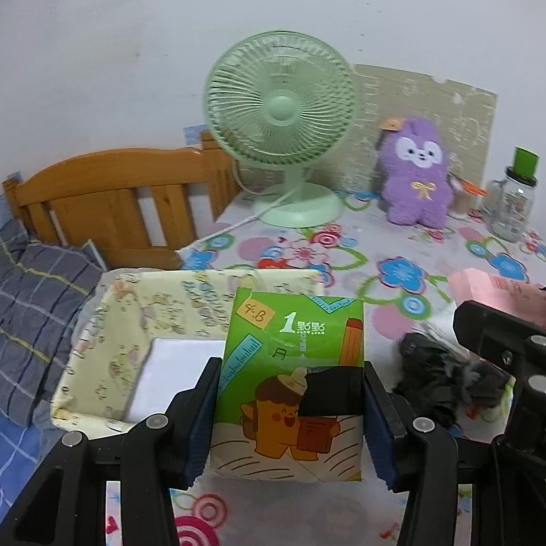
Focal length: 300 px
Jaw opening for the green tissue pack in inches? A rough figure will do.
Around 2 in
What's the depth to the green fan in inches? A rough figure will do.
Around 13 in
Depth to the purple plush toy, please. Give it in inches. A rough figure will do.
Around 18 in
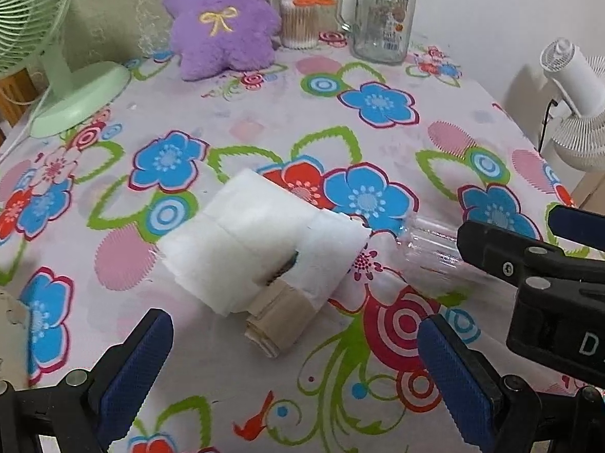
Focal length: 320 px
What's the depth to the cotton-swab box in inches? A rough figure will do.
Around 14 in
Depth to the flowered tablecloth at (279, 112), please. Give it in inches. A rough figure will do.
Around 12 in
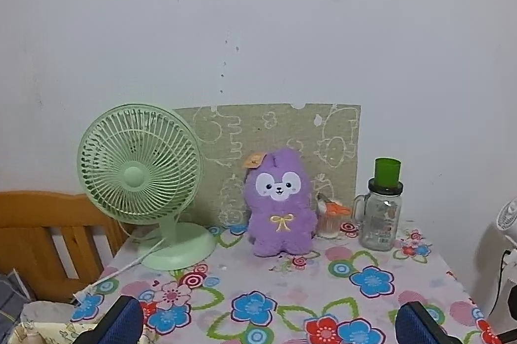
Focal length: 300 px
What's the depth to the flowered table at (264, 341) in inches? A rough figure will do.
Around 16 in
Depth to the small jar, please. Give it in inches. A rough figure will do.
Around 25 in
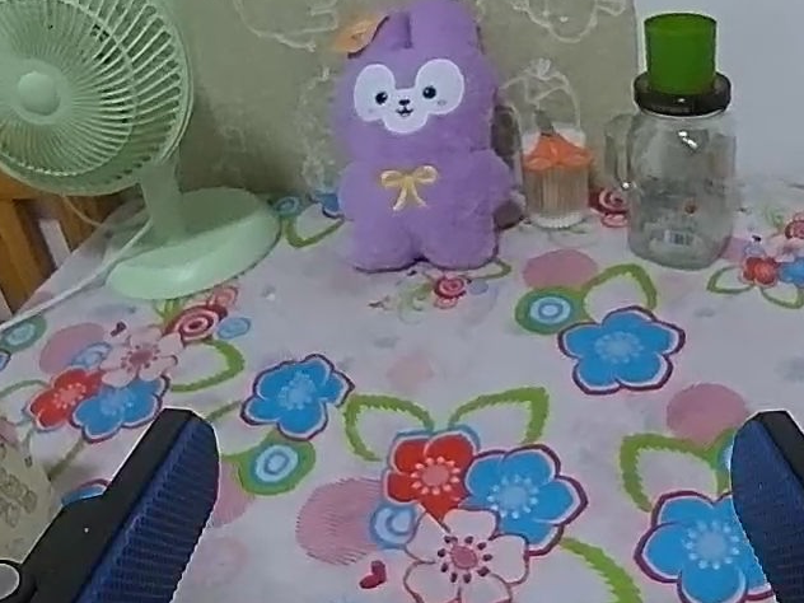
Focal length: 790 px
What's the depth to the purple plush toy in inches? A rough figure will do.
Around 24 in
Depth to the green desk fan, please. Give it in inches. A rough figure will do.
Around 20 in
